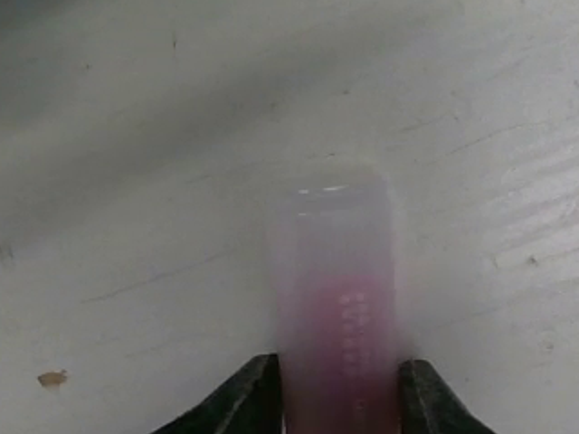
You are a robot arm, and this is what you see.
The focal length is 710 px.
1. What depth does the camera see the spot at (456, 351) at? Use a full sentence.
The camera sees the spot at (456, 351) at a depth of 142 millimetres.
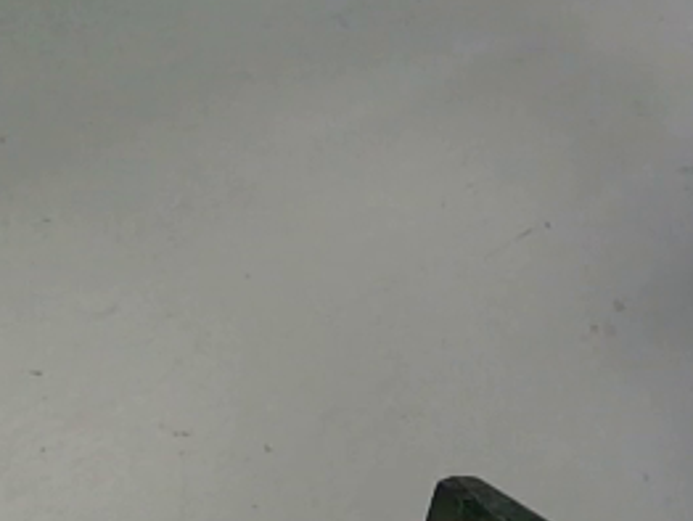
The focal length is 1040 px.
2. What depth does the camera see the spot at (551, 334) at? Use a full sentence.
The camera sees the spot at (551, 334) at a depth of 462 millimetres.
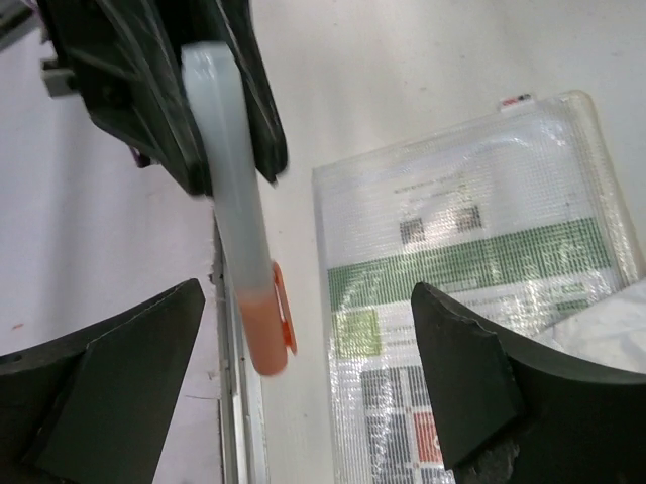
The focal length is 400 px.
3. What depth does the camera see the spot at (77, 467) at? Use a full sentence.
The camera sees the spot at (77, 467) at a depth of 77 millimetres.
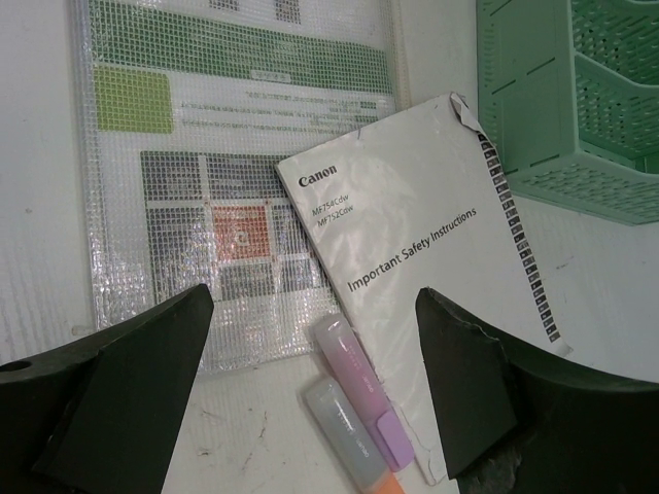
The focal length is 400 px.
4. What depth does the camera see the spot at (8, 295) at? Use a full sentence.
The camera sees the spot at (8, 295) at a depth of 196 millimetres.
